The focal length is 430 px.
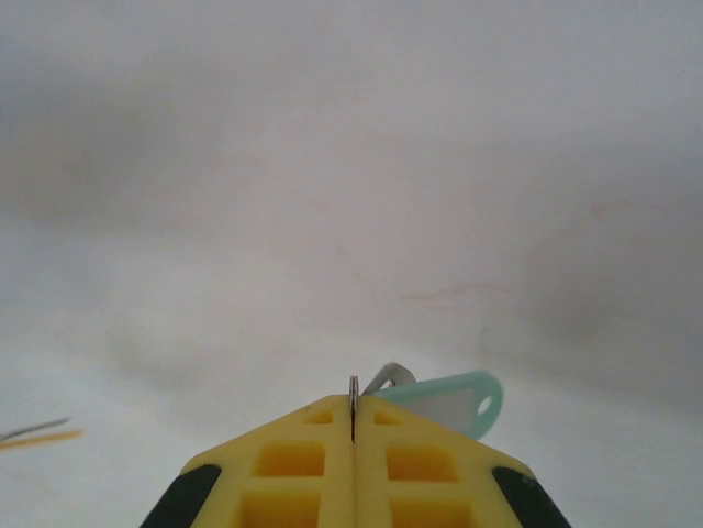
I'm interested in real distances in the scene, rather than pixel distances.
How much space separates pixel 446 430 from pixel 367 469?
0.018 metres

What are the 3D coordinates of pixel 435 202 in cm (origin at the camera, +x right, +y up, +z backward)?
(3.8, 2.7, -18.9)

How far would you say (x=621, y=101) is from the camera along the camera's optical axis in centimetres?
16.4

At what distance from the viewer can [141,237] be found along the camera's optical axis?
0.263m

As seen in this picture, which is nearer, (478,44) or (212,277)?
(478,44)

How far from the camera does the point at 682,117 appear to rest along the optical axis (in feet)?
0.509

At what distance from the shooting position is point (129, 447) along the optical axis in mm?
243

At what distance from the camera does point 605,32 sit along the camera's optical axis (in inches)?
6.68

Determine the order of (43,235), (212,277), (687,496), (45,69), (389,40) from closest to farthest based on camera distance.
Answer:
(687,496)
(389,40)
(212,277)
(43,235)
(45,69)

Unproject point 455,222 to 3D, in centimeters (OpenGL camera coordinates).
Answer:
(4.5, 1.8, -18.4)

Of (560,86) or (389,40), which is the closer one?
(560,86)

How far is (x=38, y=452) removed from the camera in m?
0.274

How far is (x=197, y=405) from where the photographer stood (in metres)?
0.227

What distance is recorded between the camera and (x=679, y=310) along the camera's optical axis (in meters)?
0.148

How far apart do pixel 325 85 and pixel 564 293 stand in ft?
0.495

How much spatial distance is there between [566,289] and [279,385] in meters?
0.133

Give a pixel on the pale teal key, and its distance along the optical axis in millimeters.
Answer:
(456,400), 167 millimeters

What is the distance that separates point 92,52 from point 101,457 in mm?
277
